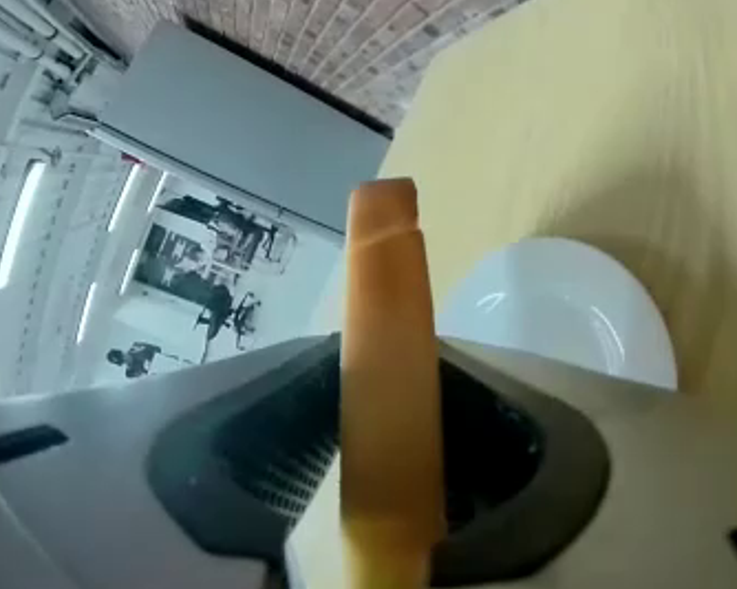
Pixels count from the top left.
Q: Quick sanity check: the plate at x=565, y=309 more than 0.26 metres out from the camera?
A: no
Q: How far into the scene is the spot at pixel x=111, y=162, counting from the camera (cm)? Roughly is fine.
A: The spot at pixel x=111, y=162 sits about 395 centimetres away.
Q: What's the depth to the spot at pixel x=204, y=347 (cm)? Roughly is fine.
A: It's roughly 539 centimetres from the lens.
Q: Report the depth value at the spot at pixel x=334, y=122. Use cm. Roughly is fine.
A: The depth is 135 centimetres.
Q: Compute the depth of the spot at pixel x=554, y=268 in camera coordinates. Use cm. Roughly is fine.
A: It's about 17 centimetres away.
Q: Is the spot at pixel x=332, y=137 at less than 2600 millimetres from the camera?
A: yes
